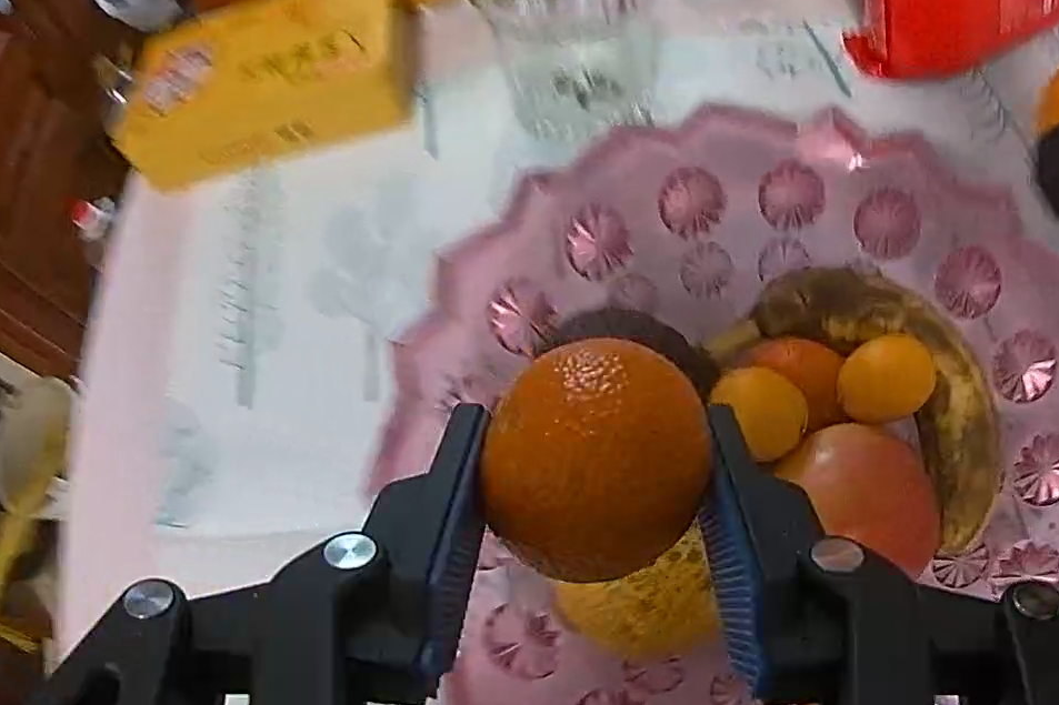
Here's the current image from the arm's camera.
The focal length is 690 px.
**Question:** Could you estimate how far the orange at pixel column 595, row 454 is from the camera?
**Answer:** around 9.4cm

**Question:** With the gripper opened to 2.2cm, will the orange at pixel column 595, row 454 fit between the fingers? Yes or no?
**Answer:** no

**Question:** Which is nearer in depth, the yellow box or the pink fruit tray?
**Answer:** the pink fruit tray

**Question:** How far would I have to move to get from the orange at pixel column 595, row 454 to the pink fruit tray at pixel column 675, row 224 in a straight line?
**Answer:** around 20.1cm

